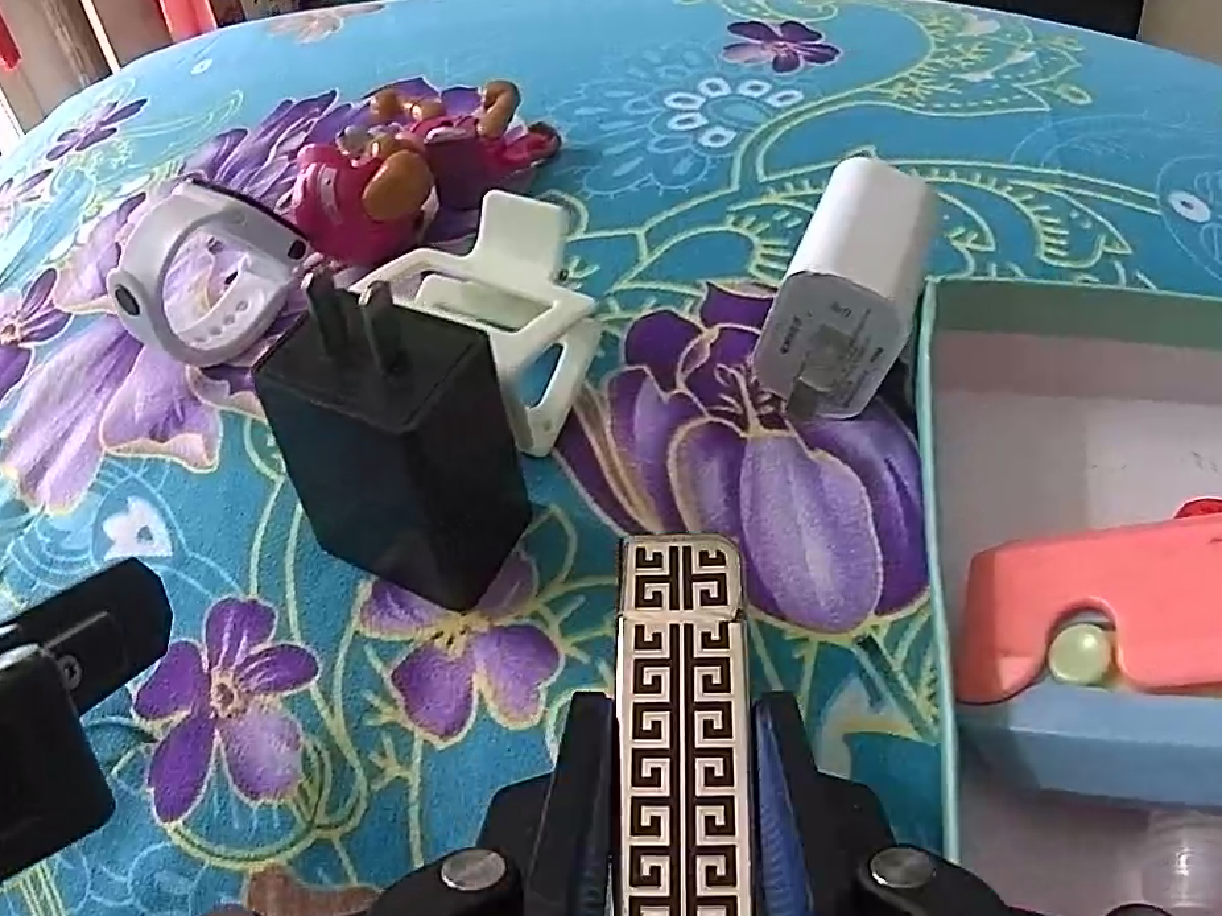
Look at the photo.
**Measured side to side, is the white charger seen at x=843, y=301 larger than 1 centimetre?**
yes

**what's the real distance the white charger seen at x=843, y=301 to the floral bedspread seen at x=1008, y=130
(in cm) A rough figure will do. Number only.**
14

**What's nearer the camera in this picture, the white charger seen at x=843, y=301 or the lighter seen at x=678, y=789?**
lighter

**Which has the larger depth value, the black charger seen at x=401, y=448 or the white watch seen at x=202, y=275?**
white watch

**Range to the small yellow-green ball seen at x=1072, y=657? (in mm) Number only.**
110

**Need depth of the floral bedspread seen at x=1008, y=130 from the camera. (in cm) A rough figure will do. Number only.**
23

